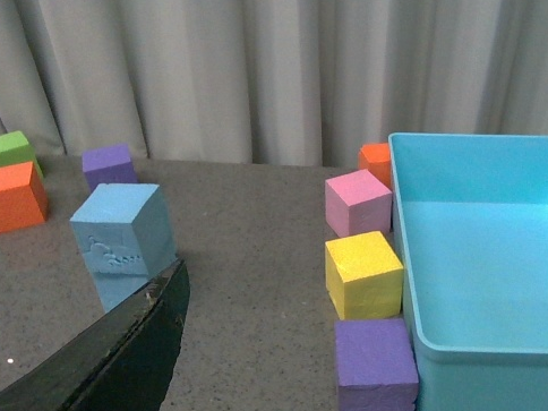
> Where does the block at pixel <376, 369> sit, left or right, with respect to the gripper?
right
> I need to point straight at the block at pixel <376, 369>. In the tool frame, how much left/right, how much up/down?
right by 2.7 cm; down by 22.3 cm
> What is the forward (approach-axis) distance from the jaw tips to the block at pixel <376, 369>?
~13.8 cm
